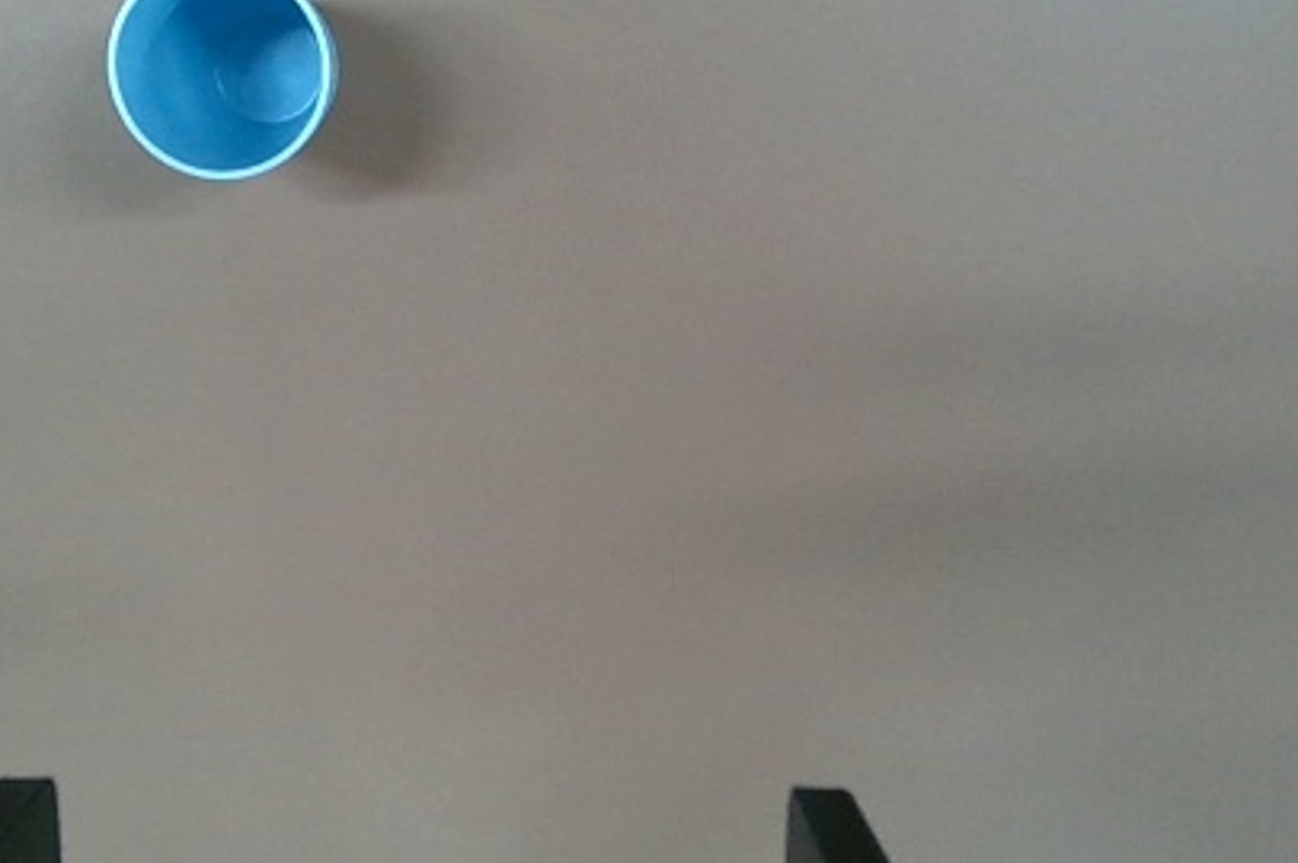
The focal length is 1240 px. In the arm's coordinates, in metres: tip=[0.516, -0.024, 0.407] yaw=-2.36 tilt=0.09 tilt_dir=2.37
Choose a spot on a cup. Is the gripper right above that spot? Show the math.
Cup: at (222, 55)
Going straight down, the gripper lands at: (481, 306)
Offset right in the picture ≈ -0.111 m
Offset up in the picture ≈ 0.111 m
Picture right, in the arm's axes = (cos(yaw), sin(yaw)) = (cos(-2.36), sin(-2.36)) = (-0.710, -0.704)
Picture up, in the arm's axes = (-sin(yaw), cos(yaw)) = (0.704, -0.710)
Move = offset right × picture right + offset up × picture up = -0.111 × (-0.710, -0.704) + 0.111 × (0.704, -0.710) = (0.157, -0.001) m
Goal = tip + move = (0.516, -0.024) + (0.157, -0.001) = (0.673, -0.025) m
Length of the move = √(0.157² + (-0.001)²) = 0.157 m
Lined up (within 0.02 m)? 0.157 ≥ 0.02, so no
